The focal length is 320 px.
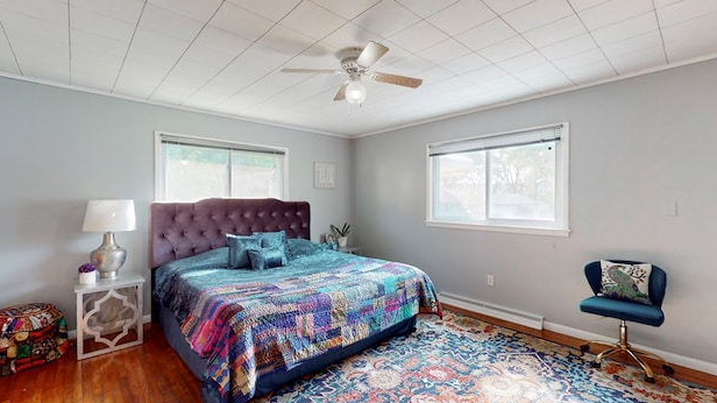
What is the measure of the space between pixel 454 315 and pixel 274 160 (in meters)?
3.16

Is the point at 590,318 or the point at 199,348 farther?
the point at 590,318

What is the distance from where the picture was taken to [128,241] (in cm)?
345

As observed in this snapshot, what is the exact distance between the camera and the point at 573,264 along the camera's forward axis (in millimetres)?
3207

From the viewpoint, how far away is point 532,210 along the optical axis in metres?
3.58

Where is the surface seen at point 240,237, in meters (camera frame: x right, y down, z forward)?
(-1.35, 0.40, 3.69)

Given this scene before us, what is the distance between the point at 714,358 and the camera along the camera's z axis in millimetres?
2522

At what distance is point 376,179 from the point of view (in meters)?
5.18

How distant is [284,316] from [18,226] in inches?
106

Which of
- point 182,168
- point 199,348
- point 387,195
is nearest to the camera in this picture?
point 199,348

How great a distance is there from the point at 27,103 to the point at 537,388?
486 cm

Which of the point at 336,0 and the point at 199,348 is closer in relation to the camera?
the point at 336,0

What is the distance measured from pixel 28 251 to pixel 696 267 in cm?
571

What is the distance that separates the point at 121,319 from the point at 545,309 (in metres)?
4.42

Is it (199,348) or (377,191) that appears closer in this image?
(199,348)

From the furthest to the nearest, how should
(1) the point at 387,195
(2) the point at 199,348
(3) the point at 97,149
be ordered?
(1) the point at 387,195 → (3) the point at 97,149 → (2) the point at 199,348

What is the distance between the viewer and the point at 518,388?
92.1 inches

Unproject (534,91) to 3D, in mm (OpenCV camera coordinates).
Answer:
(1778, -1110, 3274)

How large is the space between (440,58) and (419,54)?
0.20m

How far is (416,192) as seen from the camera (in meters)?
4.62

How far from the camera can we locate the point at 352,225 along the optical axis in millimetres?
5566

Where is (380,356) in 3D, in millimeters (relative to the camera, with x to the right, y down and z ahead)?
(185, 1340, 2794)

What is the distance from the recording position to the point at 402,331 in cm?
322
